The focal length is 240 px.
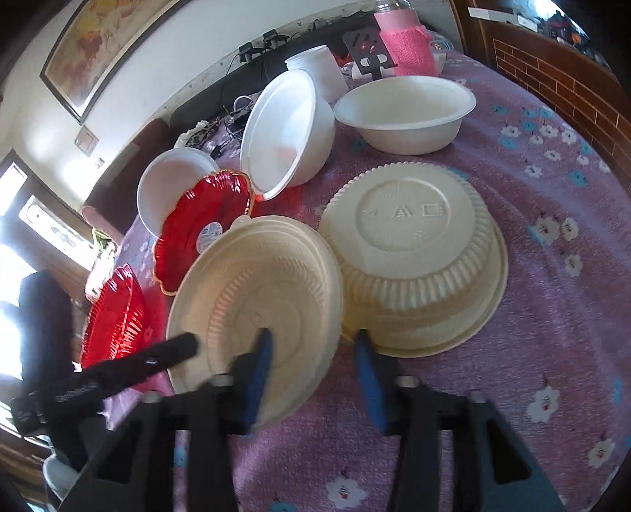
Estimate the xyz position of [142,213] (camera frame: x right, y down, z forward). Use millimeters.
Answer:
(-237, -82, 273)

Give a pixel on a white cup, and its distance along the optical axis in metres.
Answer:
(316, 67), 0.292 metres

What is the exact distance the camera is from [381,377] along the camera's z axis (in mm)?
84

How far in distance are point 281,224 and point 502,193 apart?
0.18 meters

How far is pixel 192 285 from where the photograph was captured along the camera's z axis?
0.583 feet

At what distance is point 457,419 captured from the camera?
2.46 inches

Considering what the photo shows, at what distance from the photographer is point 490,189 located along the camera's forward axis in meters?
0.15

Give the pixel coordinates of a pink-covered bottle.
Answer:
(406, 43)

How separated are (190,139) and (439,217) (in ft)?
2.27

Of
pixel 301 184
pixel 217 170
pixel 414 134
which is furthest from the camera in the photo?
pixel 217 170

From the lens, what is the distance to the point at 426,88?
20.2cm

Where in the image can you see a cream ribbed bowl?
(268, 310)

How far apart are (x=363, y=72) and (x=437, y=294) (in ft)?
1.13

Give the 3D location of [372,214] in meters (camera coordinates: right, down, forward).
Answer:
(0.036, -0.034, 0.137)

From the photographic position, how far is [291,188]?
0.851 ft

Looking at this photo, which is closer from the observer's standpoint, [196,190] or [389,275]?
[389,275]

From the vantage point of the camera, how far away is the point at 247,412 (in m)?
0.07

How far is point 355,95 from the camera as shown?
0.23 meters

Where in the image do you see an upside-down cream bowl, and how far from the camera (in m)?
(418, 260), 0.112 m

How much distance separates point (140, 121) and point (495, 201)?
2.36m

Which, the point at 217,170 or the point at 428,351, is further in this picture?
the point at 217,170
